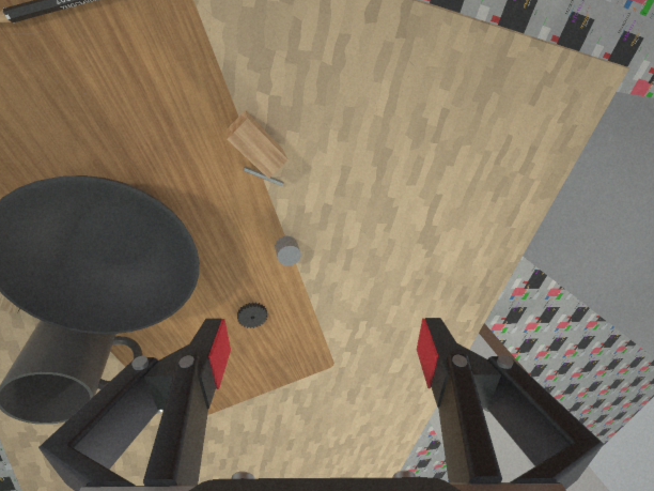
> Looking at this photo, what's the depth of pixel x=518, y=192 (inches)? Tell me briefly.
Roughly 19.6 inches.
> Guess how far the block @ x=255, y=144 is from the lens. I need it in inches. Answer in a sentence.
That's 13.2 inches.
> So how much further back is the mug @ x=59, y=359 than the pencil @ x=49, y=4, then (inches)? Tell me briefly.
Something like 2.7 inches.
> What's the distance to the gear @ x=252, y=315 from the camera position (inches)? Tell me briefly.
Somewhere near 19.1 inches.
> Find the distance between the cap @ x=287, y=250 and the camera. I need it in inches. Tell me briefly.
About 16.7 inches from the camera.
